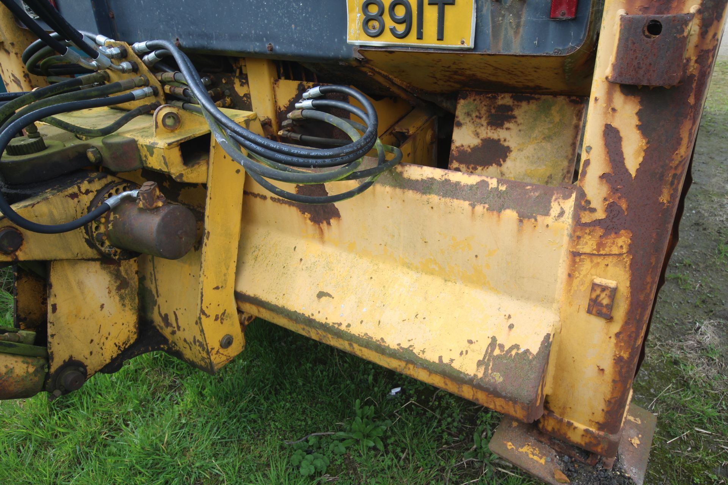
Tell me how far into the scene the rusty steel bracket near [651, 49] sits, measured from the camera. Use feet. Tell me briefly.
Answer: Looks like 3.6 ft.
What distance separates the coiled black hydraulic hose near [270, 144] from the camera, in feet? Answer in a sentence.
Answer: The coiled black hydraulic hose near [270, 144] sits about 4.6 ft away.
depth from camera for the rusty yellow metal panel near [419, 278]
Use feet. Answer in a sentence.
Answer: It's about 5.2 ft away.
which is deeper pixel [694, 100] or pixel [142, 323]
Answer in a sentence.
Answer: Pixel [142, 323] is further.
